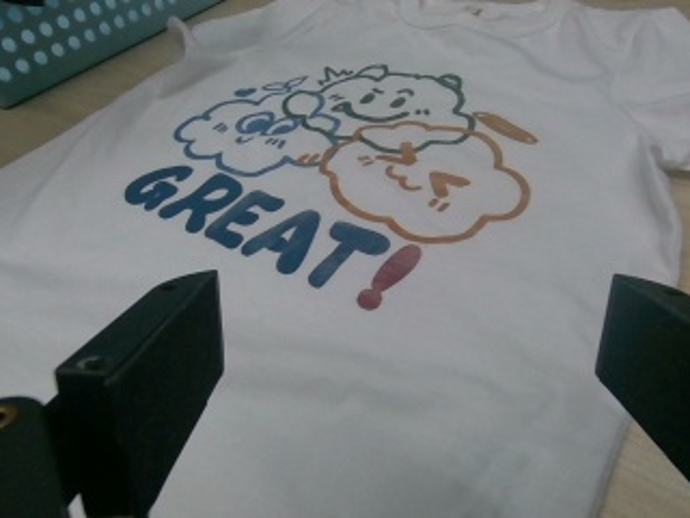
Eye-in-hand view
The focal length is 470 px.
In the real scene, the shirt at pixel x=393, y=324 and point x=464, y=91 are separated by 6.9 inches, point to point.
Seen from the camera, the shirt at pixel x=393, y=324 lies at a depth of 6.5 inches.
Point x=464, y=91 lies at roughly 10.9 inches from the camera.
Measured from the camera, point x=354, y=450 is 5.4 inches away.
Of point x=108, y=251 and point x=430, y=335, the camera is closer to point x=430, y=335.
Seen from the camera, of point x=190, y=257 and point x=421, y=413 the further one is point x=190, y=257.
